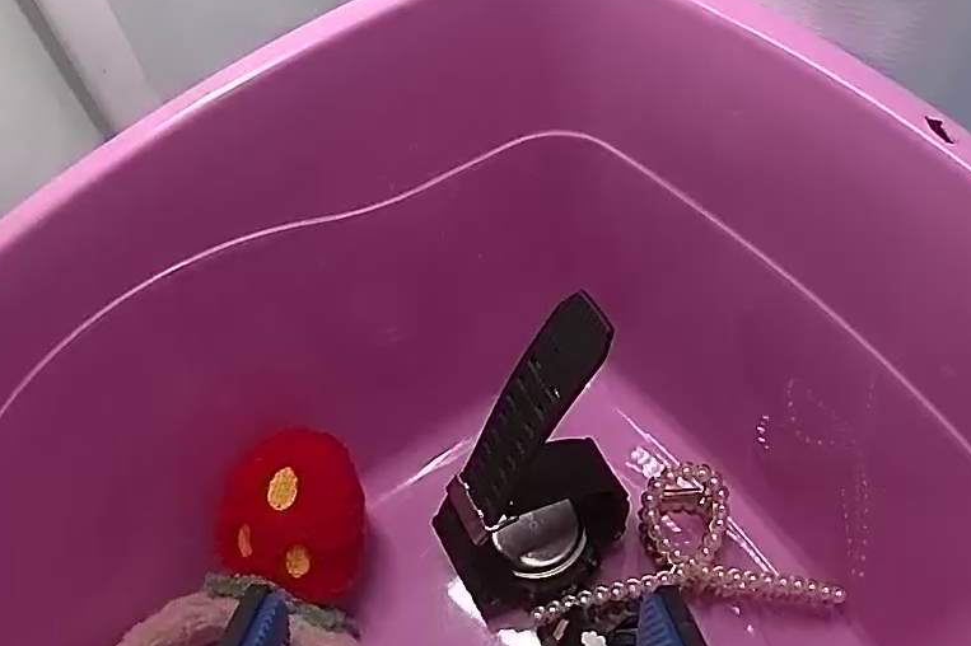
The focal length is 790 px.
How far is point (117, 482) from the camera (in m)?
0.247
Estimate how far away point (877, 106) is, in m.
0.140
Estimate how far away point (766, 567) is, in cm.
27.4
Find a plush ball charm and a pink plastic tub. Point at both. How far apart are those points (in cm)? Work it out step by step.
Plush ball charm: pixel (292, 515), depth: about 26.4 cm
Pink plastic tub: pixel (942, 401), depth: about 16.6 cm
Difference across the image: about 18.0 cm
Depth difference = 26.4 - 16.6 = 9.8 cm
Straight-line distance = sqrt(difference across the image^2 + depth difference^2) = sqrt(18.0^2 + 9.8^2) = 20.5 cm
